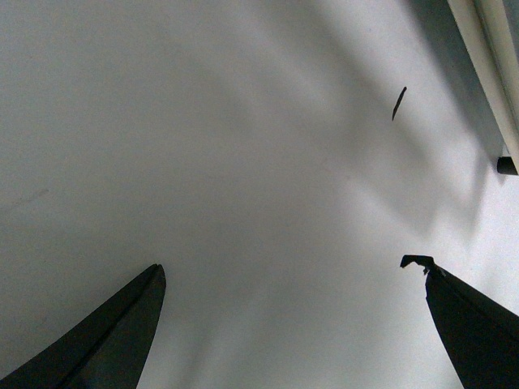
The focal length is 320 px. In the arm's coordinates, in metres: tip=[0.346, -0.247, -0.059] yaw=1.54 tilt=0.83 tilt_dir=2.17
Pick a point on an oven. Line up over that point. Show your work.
Oven: at (495, 73)
Going straight down, the gripper lands at: (240, 252)
Gap right in the picture ≈ 0.133 m
Gap up in the picture ≈ 0.086 m
Picture right, in the arm's axes = (cos(yaw), sin(yaw)) = (cos(1.54), sin(1.54)) = (0.031, 1.000)
Picture up, in the arm's axes = (-sin(yaw), cos(yaw)) = (-1.000, 0.031)
Move = gap right × picture right + gap up × picture up = 0.133 × (0.031, 1.000) + 0.086 × (-1.000, 0.031) = (-0.082, 0.136) m
New position = tip + move = (0.346, -0.247) + (-0.082, 0.136) = (0.264, -0.111) m
Length of the move = √((-0.082)² + 0.136²) = 0.159 m
Lined up to begin with (within 0.02 m)? 0.159 ≥ 0.02, so no
